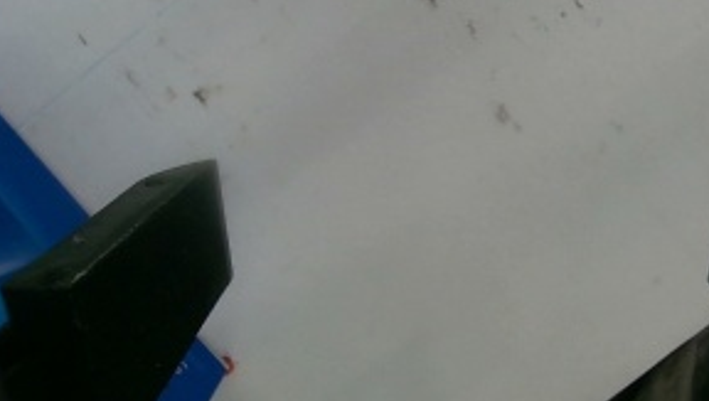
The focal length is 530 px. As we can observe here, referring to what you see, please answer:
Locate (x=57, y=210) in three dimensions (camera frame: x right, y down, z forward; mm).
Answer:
(-130, 4, 251)

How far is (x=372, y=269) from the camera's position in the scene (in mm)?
271

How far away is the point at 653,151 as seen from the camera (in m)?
0.26

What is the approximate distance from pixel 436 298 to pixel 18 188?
0.19m

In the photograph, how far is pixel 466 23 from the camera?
0.804 feet

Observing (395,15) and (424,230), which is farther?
(424,230)

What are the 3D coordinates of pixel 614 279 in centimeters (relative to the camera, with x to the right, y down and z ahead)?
(13.6, 4.2, 26.9)

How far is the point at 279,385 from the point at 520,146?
17.2 centimetres

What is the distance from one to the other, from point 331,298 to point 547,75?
0.15 meters

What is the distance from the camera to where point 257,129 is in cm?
25.8

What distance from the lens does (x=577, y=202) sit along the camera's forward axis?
261mm

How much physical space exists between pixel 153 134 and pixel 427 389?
7.37 inches

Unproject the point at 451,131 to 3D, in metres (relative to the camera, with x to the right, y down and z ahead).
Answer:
(0.048, -0.034, 0.256)

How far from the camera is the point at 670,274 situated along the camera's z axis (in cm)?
26.8

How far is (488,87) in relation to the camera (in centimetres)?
25.1

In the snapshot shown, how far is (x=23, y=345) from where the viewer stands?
0.07m

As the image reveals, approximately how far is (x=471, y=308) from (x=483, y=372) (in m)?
0.04

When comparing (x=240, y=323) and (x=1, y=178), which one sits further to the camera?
(x=240, y=323)

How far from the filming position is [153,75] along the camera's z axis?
255mm

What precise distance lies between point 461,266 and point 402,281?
0.03 m

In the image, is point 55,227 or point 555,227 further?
point 555,227
